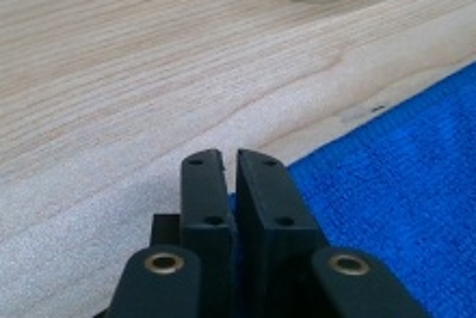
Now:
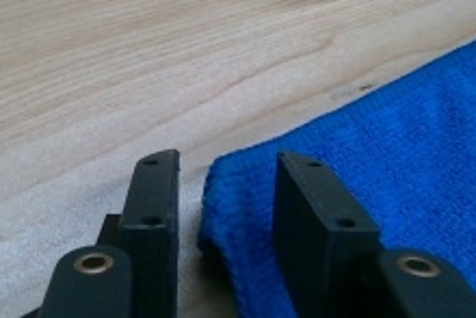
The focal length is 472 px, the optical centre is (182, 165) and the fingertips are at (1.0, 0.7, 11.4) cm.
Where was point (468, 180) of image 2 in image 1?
out of view
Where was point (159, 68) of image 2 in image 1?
[159, 93]
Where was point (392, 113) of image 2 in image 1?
[405, 136]
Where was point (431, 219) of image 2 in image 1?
[449, 251]
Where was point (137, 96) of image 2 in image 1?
[136, 125]
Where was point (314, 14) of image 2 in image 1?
[322, 29]
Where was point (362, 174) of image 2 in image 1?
[373, 203]
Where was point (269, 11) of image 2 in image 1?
[274, 28]
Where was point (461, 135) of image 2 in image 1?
out of view
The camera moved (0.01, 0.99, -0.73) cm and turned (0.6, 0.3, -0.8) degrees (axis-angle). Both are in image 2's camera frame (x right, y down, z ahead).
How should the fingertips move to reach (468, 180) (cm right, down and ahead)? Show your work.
Match in image 1: out of view, so can't triangulate
Depth by eye ≈ 13.4 cm
Right of the camera = (x − centre x) × depth / focal length = (468 − 182) × 13.4 / 472 = 8.1 cm
Down from the camera = (y − centre y) × depth / focal length = (180 − 165) × 13.4 / 472 = 0.4 cm
From the fingertips = (right, down, depth) − fingertips = (8.1, 0.4, 13.4) − (1.0, 0.7, 11.4) = (7.1, -0.3, 2.0) cm
Is that point where the fingertips would close? no
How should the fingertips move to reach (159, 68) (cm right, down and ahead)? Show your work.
Match in image 1: (159, 93)
Lens distortion: small
Without the rotation = (159, 93) rotated by (-0.6, -0.3, 0.8) degrees = (158, 98)
Disparity in y = 98 − 68 = 30 px
Pixels from centre = 98 − 165 = -67 px
Depth = (focal length × move down − pixels from centre × move ahead) / disparity = (472 × 0.99 − (-67) × (-0.73)) / 30 = (467.28 − 48.91) / 30 = 418.37 / 30 = 13.9 cm
Right of the camera = (x − centre x) × depth / focal length = (159 − 182) × 13.9 / 472 = -0.7 cm
Down from the camera = (y − centre y) × depth / focal length = (68 − 165) × 13.9 / 472 = -2.9 cm
From the fingertips = (right, down, depth) − fingertips = (-0.7, -2.9, 13.9) − (1.0, 0.7, 11.4) = (-1.7, -3.6, 2.5) cm
Is that point where the fingertips would close? no
